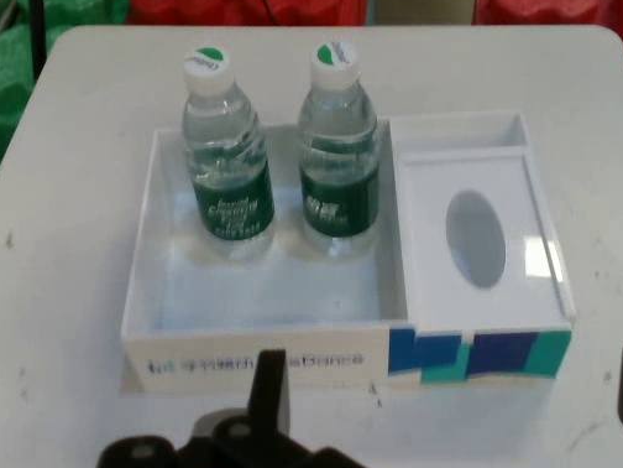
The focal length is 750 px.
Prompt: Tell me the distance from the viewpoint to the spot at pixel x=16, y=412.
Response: 56.0cm.

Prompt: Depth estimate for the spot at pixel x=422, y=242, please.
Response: 53.3cm.

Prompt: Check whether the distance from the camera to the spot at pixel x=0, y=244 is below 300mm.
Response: No.

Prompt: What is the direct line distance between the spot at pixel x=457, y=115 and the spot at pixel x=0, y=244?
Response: 40.8cm.

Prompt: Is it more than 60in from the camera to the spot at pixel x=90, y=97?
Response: No.

